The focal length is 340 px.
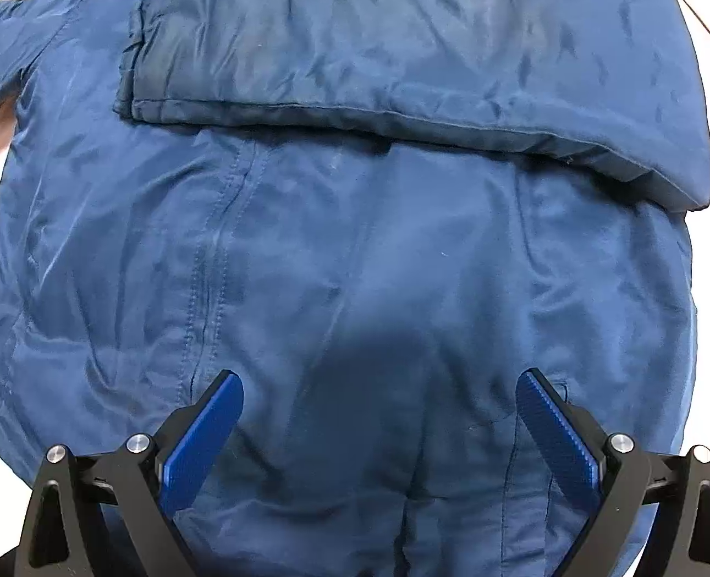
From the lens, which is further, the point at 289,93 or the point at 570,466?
the point at 289,93

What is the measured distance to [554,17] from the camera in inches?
10.96

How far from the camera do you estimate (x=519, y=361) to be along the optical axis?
0.966 ft

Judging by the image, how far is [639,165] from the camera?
0.874ft

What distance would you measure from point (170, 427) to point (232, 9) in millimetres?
430

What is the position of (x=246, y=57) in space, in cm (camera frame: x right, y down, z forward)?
(-12.5, -25.3, 29.8)

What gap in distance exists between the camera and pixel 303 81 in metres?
0.303

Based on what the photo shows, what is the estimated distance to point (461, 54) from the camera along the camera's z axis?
293 mm

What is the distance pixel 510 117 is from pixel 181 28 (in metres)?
0.404

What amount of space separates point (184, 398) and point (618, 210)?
1.781 feet

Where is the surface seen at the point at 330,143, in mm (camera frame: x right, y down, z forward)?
(-29, -159, 349)

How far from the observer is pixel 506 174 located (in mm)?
321

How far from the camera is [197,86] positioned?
1.024 ft

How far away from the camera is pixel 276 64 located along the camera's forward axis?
30.1 centimetres

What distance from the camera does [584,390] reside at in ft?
0.935

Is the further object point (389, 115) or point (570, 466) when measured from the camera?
point (389, 115)

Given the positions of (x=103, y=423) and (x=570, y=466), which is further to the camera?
(x=103, y=423)

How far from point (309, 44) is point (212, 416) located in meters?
0.364

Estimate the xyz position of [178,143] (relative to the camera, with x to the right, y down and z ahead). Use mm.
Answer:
(-221, -176, 351)

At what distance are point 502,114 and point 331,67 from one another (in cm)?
18.5

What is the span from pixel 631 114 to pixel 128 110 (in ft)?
2.181
